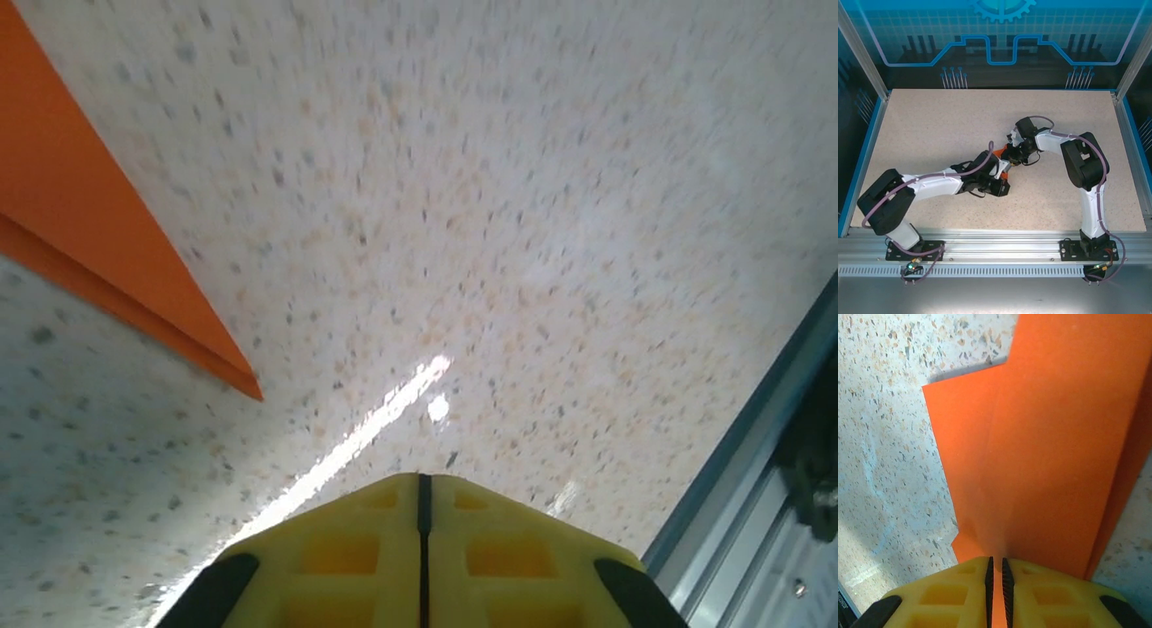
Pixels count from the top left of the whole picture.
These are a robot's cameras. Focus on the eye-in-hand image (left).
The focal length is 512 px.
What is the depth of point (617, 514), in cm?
19.9
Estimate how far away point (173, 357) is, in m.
0.117
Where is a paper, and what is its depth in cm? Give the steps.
Location: (105, 249)
Endpoints: (27, 267), (137, 194)
Apparent size = sqrt((137 - 27)^2 + (267 - 194)^2) = 132 px
Actual size: about 2.6 cm
Distance = focal length * actual size / apparent size = 512 * 2.6 / 132 = 10.1 cm
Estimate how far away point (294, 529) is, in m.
0.070
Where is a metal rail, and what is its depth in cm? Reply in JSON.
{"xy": [759, 458], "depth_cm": 26.0}
